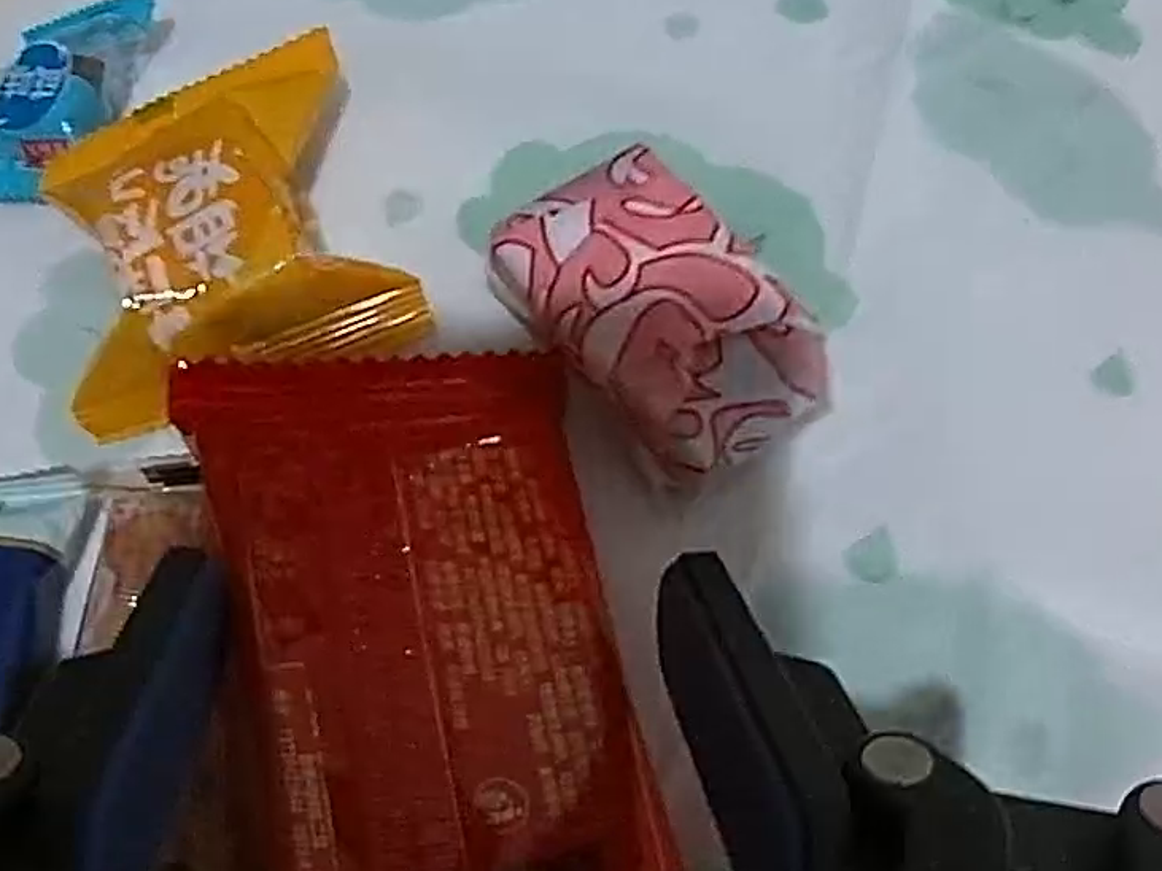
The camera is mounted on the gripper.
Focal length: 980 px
In the real world, how long is the pink sweet?
=> 0.051 m
Tell me the distance between the camera and the pink sweet.
=> 0.141 m
